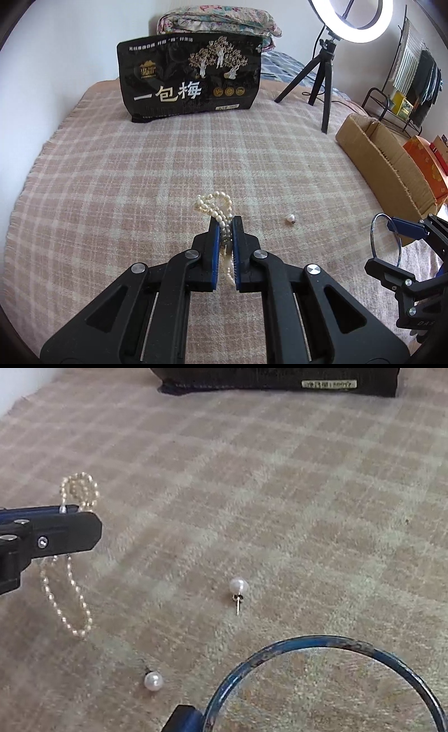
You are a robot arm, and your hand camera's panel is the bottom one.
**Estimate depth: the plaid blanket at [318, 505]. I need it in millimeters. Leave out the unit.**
242

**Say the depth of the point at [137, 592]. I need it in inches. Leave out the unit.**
8.8

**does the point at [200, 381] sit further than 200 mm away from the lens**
yep

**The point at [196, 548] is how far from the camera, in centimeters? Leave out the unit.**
23.7

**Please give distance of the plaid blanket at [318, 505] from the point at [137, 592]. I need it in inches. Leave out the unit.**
4.4

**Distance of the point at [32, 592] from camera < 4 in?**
nope

